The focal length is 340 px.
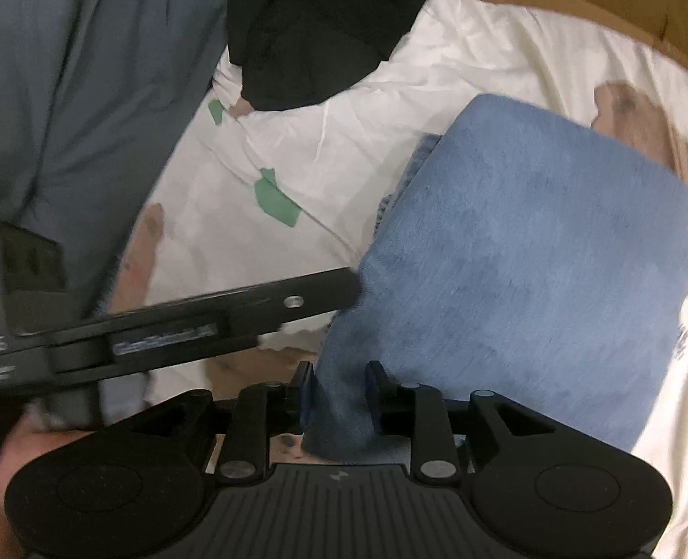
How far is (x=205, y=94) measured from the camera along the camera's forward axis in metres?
0.50

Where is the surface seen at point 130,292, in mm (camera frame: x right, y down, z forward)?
(-340, 18, 478)

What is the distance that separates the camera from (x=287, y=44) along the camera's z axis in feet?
1.28

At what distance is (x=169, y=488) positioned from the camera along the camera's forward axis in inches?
1.99

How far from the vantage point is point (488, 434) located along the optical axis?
0.243 feet

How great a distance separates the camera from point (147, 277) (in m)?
0.47

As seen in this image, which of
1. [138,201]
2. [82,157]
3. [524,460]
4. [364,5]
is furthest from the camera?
[138,201]

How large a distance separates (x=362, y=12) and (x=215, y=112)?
0.28m

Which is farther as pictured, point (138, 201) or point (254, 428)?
point (138, 201)

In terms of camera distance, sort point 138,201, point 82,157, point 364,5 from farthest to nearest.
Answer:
point 138,201 → point 82,157 → point 364,5

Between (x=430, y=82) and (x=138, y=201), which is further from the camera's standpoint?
(x=138, y=201)

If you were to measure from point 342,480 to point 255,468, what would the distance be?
0.02 m

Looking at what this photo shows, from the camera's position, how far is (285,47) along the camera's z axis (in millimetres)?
394

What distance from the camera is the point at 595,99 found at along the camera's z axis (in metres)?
0.27

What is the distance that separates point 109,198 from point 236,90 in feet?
0.90

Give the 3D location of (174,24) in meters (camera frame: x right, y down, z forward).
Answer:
(-0.251, -0.387, 0.369)

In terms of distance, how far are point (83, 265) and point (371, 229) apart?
513mm

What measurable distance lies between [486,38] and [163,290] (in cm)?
55.1

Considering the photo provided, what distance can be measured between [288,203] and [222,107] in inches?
9.87

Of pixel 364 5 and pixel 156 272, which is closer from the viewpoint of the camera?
pixel 364 5

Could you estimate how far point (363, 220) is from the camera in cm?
32.9

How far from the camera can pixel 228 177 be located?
1.415 feet

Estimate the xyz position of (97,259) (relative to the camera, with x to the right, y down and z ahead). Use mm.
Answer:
(-442, -40, 507)
